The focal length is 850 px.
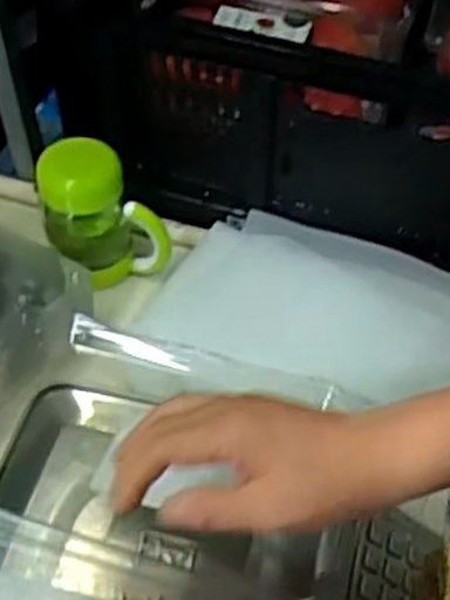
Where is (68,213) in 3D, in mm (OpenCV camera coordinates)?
(-135, -72, 770)

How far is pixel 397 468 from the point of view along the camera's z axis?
404mm

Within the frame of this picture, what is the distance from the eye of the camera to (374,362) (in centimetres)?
80.7

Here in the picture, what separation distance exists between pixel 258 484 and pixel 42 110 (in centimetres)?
79.2

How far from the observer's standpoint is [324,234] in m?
0.832

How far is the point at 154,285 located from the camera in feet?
2.708

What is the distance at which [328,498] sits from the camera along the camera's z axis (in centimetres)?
39.7

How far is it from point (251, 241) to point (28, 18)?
36.5cm

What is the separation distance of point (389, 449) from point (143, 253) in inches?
19.64

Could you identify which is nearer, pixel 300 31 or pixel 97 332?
pixel 97 332

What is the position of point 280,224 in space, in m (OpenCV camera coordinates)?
(0.055, -0.071, 0.837)

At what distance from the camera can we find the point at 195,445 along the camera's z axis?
1.342 ft

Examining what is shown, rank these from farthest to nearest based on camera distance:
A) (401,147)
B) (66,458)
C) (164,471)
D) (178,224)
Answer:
(178,224) > (401,147) > (66,458) > (164,471)

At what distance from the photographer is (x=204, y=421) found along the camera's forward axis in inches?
16.34

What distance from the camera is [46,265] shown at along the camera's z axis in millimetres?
777

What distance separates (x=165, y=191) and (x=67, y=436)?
0.356 meters

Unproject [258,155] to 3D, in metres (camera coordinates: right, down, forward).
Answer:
(0.032, -0.131, 0.813)

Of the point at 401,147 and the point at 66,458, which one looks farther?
the point at 401,147

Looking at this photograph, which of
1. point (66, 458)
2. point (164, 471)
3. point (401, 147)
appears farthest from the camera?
point (401, 147)

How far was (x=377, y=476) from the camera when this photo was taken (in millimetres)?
402

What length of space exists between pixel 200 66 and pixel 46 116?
371mm

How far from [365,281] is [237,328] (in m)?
0.129
